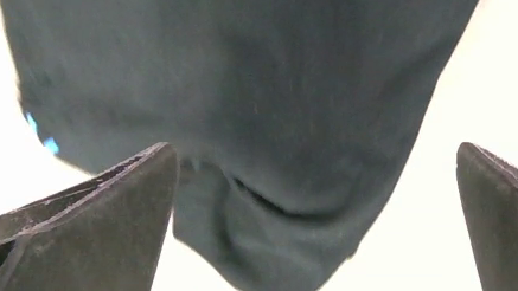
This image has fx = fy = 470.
How far is the small blue tag at column 49, row 143 displaced sideways from the gripper fingers?
A) 16.8cm to the left
B) 16.8cm to the right
A)
